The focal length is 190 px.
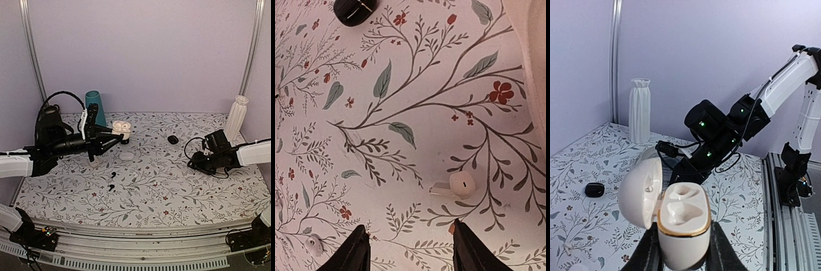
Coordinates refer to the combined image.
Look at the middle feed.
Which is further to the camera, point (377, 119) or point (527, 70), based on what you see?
point (377, 119)

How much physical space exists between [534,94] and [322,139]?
0.183m

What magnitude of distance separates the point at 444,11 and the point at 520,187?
13.8cm

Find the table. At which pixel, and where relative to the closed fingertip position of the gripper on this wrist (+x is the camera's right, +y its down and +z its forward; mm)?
(413, 101), offset (2, -76, 43)

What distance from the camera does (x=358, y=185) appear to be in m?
0.157

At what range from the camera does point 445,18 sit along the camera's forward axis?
0.421ft

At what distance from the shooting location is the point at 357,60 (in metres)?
0.165

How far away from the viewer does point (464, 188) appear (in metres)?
0.113

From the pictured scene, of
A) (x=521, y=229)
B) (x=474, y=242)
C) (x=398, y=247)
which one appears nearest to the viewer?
(x=474, y=242)

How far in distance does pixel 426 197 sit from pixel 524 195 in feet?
0.218

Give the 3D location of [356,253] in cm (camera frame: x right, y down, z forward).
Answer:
(-2.3, 5.2, 7.1)

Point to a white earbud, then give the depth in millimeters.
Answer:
[458,184], 115 millimeters

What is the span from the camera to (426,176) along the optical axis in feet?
0.427

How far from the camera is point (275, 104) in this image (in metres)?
0.241

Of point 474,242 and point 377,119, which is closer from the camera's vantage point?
point 474,242

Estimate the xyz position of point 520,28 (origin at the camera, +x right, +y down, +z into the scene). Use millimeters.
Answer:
(58, -57, 80)

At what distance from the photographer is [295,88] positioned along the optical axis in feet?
0.705

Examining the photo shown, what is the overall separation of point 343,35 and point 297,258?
305 mm

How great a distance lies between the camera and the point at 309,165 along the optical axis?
0.191 m
